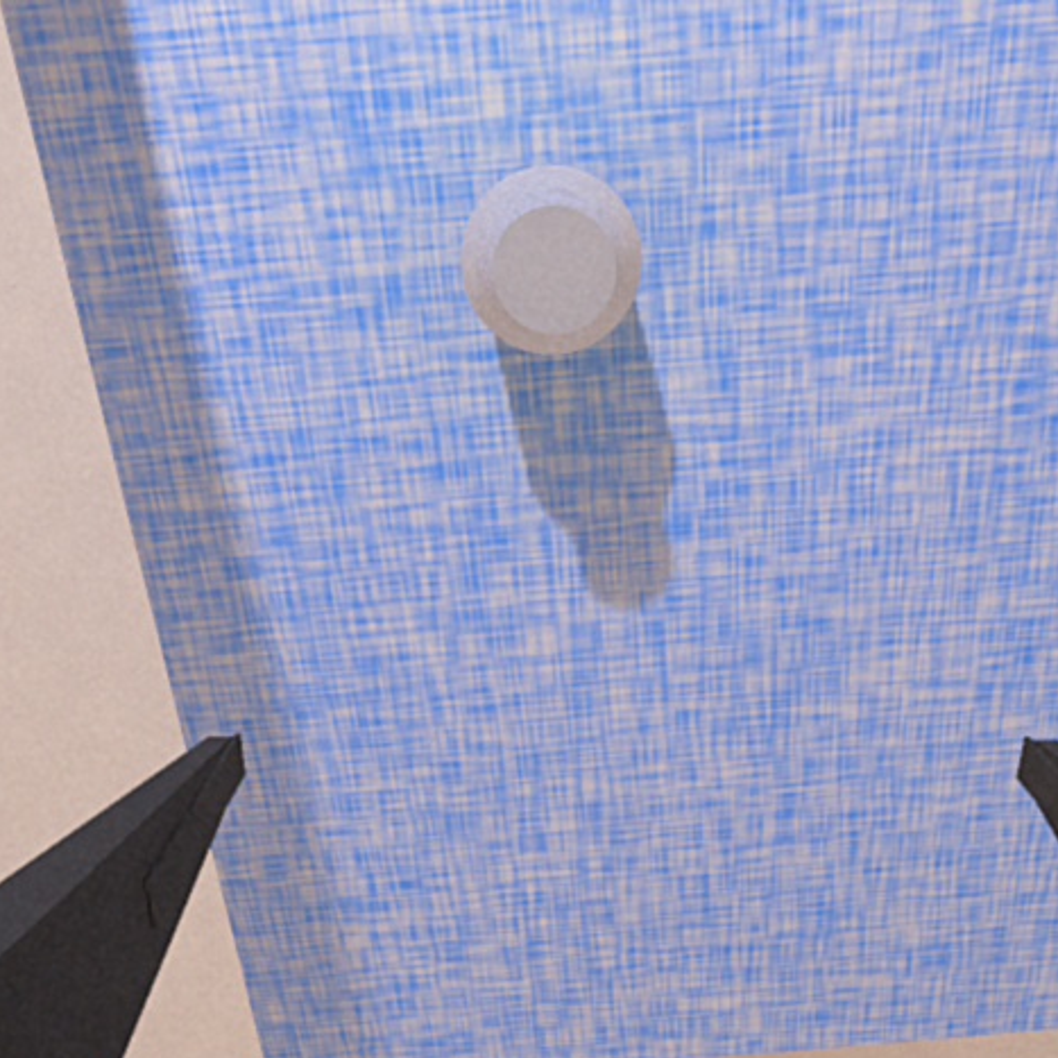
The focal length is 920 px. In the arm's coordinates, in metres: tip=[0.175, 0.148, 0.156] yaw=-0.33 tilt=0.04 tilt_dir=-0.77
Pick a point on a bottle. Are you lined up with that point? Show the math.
Bottle: at (551, 259)
Where the gripper would land: (560, 375)
Offset right in the image ≈ -0.007 m
Offset up in the image ≈ 0.047 m
Image right, in the arm's axes = (cos(yaw), sin(yaw)) = (cos(-0.33), sin(-0.33)) = (0.946, -0.324)
Image up, in the arm's axes = (-sin(yaw), cos(yaw)) = (0.324, 0.946)
Move = offset right × image right + offset up × image up = -0.007 × (0.946, -0.324) + 0.047 × (0.324, 0.946) = (0.009, 0.047) m
Target = tip + move = (0.175, 0.148) + (0.009, 0.047) = (0.184, 0.195) m
Distance to move = √(0.009² + 0.047²) = 0.048 m
Lined up (within 0.02 m)? 0.048 ≥ 0.02, so no
